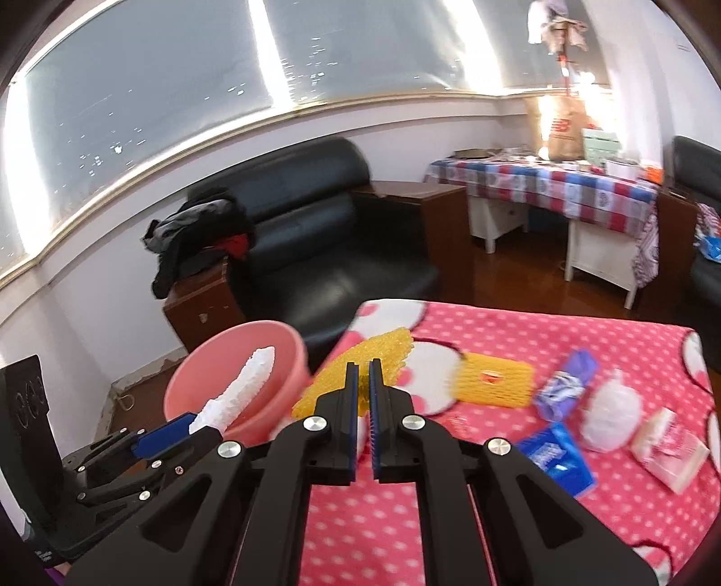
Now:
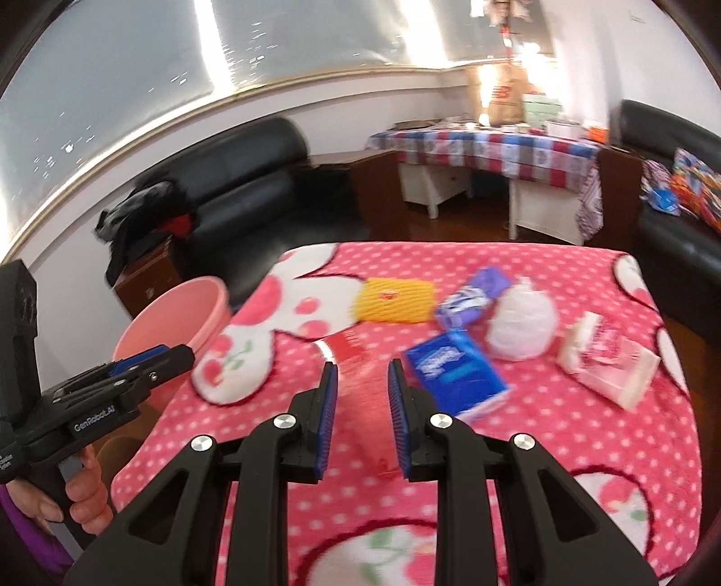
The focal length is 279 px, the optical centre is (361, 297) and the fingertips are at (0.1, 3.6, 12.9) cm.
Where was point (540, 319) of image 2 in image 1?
[629, 419]
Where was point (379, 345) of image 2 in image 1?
[480, 430]
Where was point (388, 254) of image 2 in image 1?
[482, 322]
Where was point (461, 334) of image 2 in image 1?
[561, 429]
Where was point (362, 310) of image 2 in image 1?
[463, 391]
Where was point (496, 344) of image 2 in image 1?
[589, 438]
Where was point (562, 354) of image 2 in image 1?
[636, 443]
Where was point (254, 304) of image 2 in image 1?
[338, 365]
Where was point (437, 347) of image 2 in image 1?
[542, 442]
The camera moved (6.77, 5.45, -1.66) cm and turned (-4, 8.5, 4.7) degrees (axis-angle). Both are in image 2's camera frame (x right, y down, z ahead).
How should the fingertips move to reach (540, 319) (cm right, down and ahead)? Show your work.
Same point in image 1: (629, 419)
Lens distortion: too large to triangulate
Depth ≈ 18.0 cm
Right of the camera ≈ 13.6 cm
Down from the camera ≈ 1.7 cm
From the fingertips = (right, down, depth) - fingertips = (13.6, 1.7, 18.0) - (0.1, 3.6, 12.9) = (13.5, -1.9, 5.1) cm
Would closing now pinch that exact spot? no
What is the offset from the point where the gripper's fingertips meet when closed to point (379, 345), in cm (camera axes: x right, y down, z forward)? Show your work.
Same point in image 1: (480, 430)
Lens distortion: too large to triangulate
Depth ≈ 26.1 cm
Right of the camera = (x - centre x) × depth / focal length = (379 - 361) × 26.1 / 279 = 1.7 cm
Down from the camera = (y - centre y) × depth / focal length = (345 - 297) × 26.1 / 279 = 4.5 cm
From the fingertips = (right, down, depth) - fingertips = (1.7, 4.5, 26.1) - (0.1, 3.6, 12.9) = (1.6, 0.9, 13.2) cm
Would closing now pinch that exact spot? no
